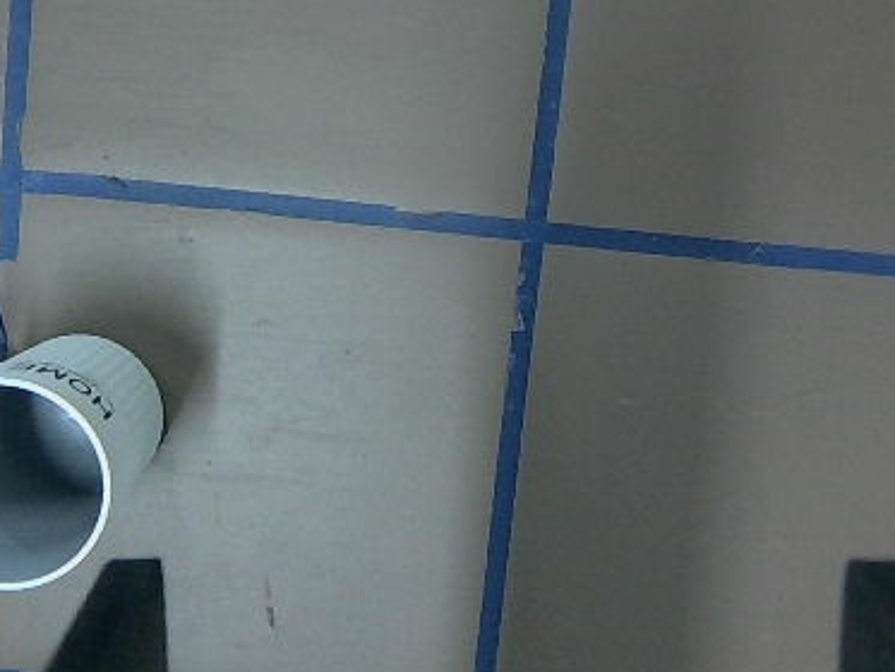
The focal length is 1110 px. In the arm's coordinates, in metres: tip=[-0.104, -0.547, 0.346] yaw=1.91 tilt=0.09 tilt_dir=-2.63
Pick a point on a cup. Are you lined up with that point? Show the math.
Cup: at (15, 450)
Where the gripper would land: (455, 293)
Error right in the image: about -0.203 m
Error up in the image: about -0.068 m
Image right, in the arm's axes = (cos(yaw), sin(yaw)) = (cos(1.91), sin(1.91)) = (-0.333, 0.943)
Image up, in the arm's axes = (-sin(yaw), cos(yaw)) = (-0.943, -0.333)
Move = error right * image right + error up * image up = -0.203 * (-0.333, 0.943) + (-0.068) * (-0.943, -0.333) = (0.132, -0.169) m
Goal = tip + move = (-0.104, -0.547) + (0.132, -0.169) = (0.028, -0.716) m
Distance to move = sqrt(0.132^2 + (-0.169)^2) = 0.214 m
Lined up (within 0.02 m)? 0.214 >= 0.02, so no
